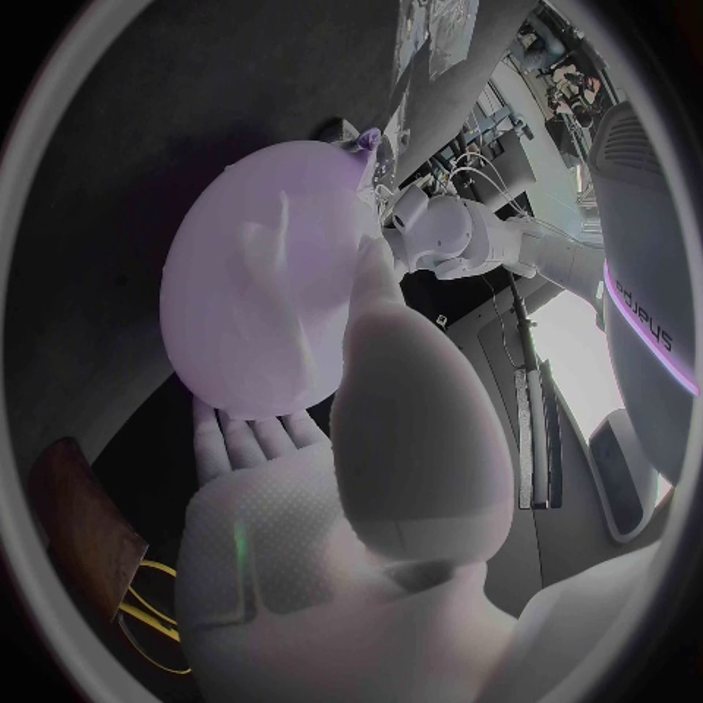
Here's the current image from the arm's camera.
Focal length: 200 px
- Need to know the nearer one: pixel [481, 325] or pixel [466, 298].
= pixel [481, 325]
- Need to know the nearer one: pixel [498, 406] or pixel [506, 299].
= pixel [498, 406]
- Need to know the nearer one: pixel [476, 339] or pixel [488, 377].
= pixel [488, 377]
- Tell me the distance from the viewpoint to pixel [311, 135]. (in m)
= 0.12
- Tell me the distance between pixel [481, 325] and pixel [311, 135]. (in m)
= 2.66
